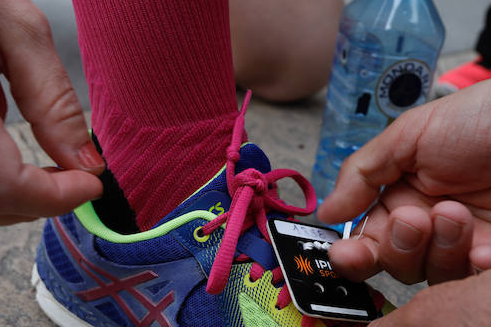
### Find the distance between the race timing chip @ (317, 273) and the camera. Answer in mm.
358

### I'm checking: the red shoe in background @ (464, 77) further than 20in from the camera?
Yes.

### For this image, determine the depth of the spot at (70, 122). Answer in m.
0.301

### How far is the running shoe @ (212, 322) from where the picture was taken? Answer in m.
0.357

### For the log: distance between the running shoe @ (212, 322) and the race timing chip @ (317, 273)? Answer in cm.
5.7

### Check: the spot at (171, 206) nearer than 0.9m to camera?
Yes.

